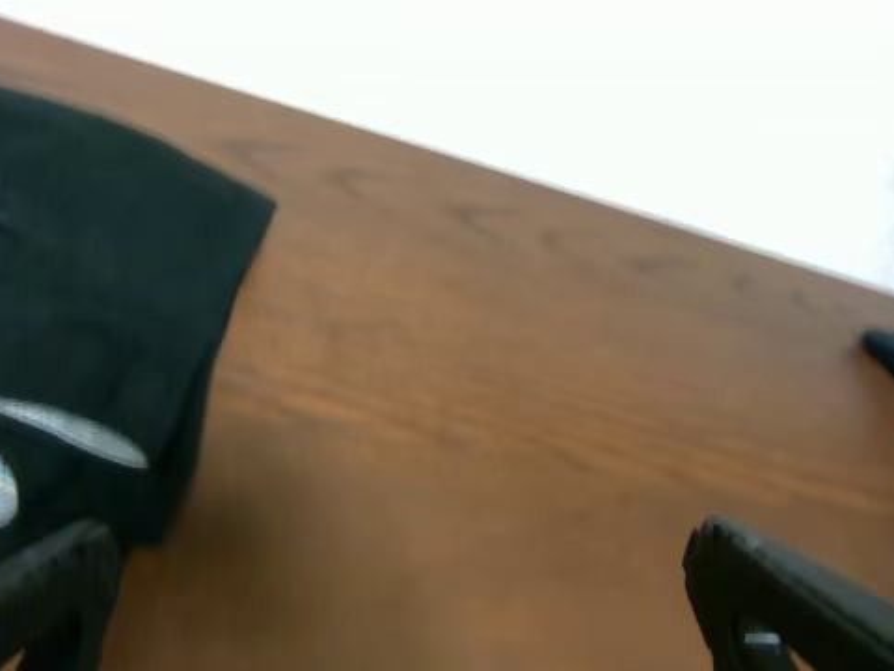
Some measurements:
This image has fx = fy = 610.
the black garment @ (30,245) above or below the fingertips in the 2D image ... Above.
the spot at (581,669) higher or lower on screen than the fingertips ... Lower.
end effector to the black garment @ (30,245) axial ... 0.199 m.
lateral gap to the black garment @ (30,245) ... Left 0.174 m.
